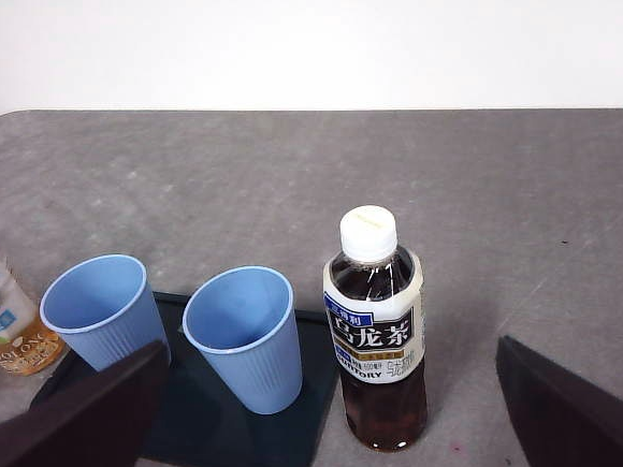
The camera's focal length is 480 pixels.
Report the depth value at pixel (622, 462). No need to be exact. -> 3 in
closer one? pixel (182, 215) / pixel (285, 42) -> pixel (182, 215)
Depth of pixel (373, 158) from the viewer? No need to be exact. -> 27 in
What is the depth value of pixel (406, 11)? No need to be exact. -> 27 in
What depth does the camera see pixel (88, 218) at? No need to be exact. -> 26 in
